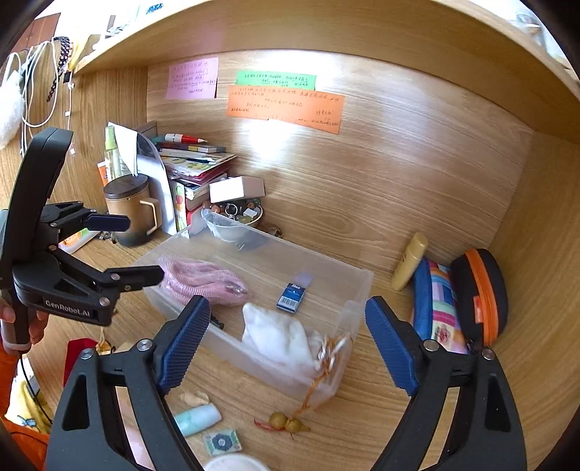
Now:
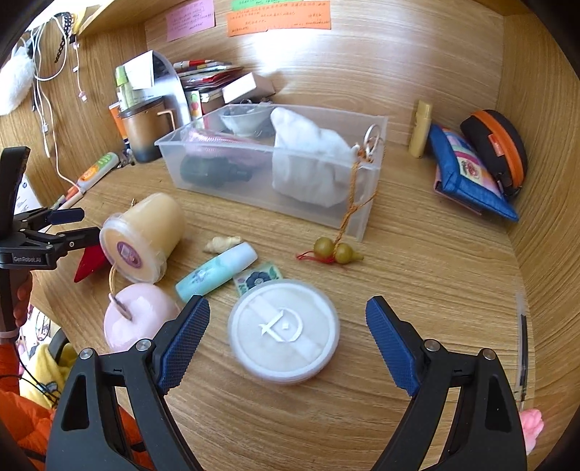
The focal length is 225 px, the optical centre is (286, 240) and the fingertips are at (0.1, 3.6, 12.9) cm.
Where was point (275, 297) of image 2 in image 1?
[233, 465]
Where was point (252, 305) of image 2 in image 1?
[216, 467]
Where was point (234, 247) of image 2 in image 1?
[203, 406]
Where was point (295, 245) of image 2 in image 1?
[255, 408]
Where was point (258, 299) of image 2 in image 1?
[220, 464]
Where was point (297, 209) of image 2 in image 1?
[261, 374]
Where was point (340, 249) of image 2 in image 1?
[291, 423]
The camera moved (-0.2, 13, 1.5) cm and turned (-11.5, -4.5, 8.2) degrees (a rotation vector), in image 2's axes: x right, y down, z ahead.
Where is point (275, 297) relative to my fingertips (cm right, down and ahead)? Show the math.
In image 1: (233, 465)
Lens distortion: too large to triangulate
Depth ~ 13.3 cm
Right of the camera = (x - centre x) * depth / focal length = (275 - 286) * 13.3 / 225 = -0.7 cm
Down from the camera = (y - centre y) * depth / focal length = (297 - 240) * 13.3 / 225 = 3.4 cm
From the fingertips = (right, down, depth) - fingertips = (-0.7, 3.4, 13.3) - (0.1, 3.6, 12.9) = (-0.8, -0.2, 0.4) cm
If I closed now, would that point be between the fingertips? yes
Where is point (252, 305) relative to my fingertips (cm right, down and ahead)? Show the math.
In image 1: (216, 467)
Lens distortion: too large to triangulate
Depth ~ 13.0 cm
Right of the camera = (x - centre x) * depth / focal length = (252 - 286) * 13.0 / 225 = -2.0 cm
Down from the camera = (y - centre y) * depth / focal length = (305 - 240) * 13.0 / 225 = 3.8 cm
From the fingertips = (right, down, depth) - fingertips = (-2.0, 3.8, 13.0) - (0.1, 3.6, 12.9) = (-2.1, 0.2, 0.1) cm
If I closed now, would that point be between the fingertips? maybe
